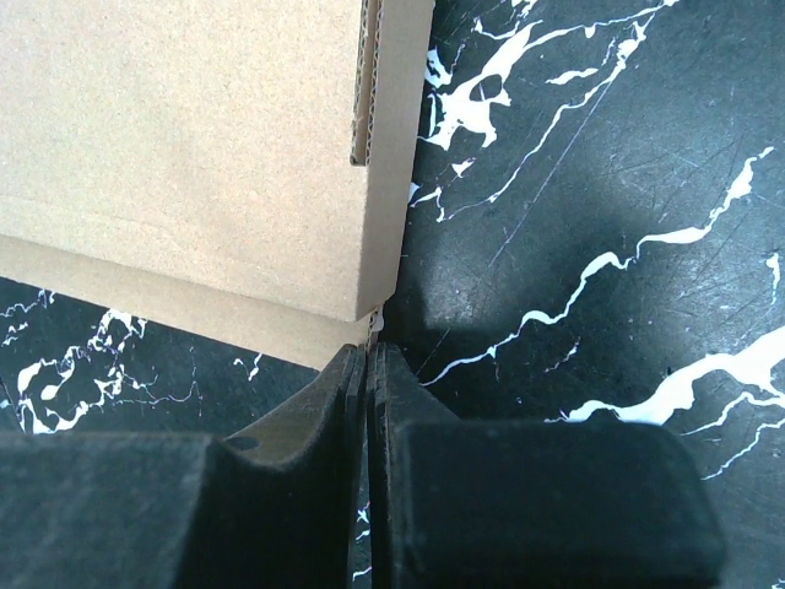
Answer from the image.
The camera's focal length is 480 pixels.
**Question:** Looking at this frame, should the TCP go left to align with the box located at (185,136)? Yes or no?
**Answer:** yes

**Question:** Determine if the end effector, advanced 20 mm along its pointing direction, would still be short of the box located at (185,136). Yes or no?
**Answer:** yes

